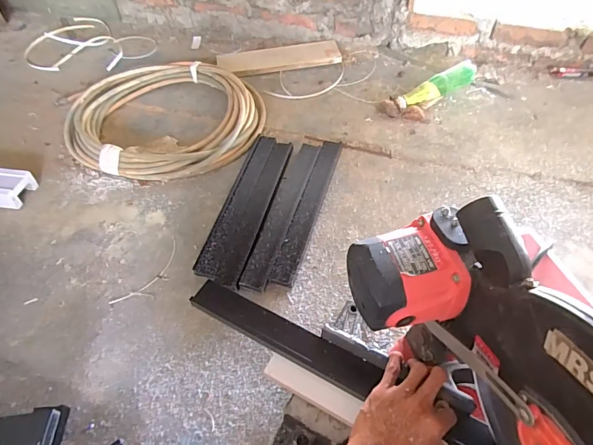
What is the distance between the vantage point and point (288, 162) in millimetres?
870

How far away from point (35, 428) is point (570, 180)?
1.02m

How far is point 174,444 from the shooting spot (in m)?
0.55

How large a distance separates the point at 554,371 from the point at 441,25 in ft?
3.40

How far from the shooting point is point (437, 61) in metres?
1.11

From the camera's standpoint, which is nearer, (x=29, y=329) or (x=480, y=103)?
(x=29, y=329)

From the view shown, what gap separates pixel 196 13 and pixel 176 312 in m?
0.97

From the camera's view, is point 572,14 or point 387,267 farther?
point 572,14

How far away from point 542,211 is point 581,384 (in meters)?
0.58

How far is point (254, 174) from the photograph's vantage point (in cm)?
85.7

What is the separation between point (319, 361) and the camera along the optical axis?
0.52m

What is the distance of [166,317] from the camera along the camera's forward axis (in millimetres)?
673

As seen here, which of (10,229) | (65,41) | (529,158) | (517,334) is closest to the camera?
(517,334)

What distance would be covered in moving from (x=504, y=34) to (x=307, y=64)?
21.01 inches

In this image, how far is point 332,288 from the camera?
0.70 metres

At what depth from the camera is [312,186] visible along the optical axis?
82.6cm

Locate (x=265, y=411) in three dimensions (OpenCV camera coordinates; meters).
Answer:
(-0.046, 0.278, 0.578)

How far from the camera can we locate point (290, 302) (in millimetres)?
682

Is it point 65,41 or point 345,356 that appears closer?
point 345,356

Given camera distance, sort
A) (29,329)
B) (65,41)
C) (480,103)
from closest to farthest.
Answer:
(29,329)
(480,103)
(65,41)

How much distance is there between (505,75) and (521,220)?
505mm

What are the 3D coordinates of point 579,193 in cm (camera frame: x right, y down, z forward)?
(59.0, -6.0, 80.8)

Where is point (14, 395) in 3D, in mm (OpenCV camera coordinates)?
(-424, 260, 595)
